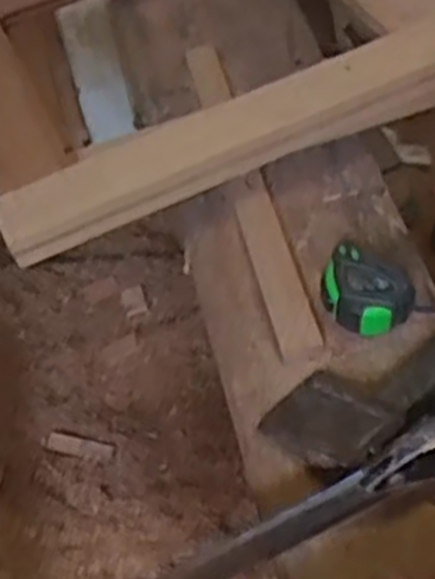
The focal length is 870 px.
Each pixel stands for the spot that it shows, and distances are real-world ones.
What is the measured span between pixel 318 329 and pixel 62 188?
252 millimetres

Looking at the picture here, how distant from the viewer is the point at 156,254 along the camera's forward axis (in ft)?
4.909

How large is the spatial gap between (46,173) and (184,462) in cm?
62.4

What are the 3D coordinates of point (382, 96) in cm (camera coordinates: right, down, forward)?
(15.0, -17.4, 78.8)

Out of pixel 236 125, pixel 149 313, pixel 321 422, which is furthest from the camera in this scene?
pixel 149 313

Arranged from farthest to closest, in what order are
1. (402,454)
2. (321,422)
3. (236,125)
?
(236,125)
(321,422)
(402,454)

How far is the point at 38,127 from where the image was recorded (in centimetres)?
79.9

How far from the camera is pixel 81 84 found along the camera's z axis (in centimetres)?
155.8

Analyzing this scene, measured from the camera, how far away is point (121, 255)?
1495 millimetres

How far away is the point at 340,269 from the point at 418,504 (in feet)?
0.659

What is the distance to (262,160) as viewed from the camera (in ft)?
2.596

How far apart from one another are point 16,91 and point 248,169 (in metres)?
0.237

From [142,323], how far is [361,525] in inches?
31.43

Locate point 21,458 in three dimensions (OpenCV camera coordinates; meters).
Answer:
(-0.292, 0.253, 1.288)

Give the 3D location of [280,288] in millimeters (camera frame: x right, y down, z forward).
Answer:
(56, 0, 757)

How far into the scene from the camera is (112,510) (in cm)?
122.1

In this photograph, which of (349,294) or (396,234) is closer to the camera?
(349,294)

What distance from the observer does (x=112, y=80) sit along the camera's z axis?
1.540 metres

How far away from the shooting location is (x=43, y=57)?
4.939 ft

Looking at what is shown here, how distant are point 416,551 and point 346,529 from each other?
53 mm

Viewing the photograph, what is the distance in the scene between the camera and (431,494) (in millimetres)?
638

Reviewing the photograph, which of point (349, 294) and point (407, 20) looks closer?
point (349, 294)

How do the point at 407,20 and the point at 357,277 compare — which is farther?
the point at 407,20
